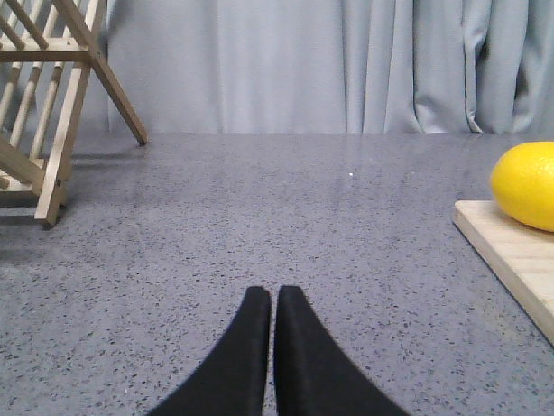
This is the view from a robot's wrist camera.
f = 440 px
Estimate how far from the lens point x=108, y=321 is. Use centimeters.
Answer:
~27 centimeters
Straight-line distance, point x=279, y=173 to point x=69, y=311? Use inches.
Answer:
~12 inches
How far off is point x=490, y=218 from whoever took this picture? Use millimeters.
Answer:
~356 millimeters
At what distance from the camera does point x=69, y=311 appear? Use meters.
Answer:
~0.28 meters
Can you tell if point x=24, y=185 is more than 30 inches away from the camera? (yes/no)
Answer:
no
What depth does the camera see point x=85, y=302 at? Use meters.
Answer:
~0.29 meters
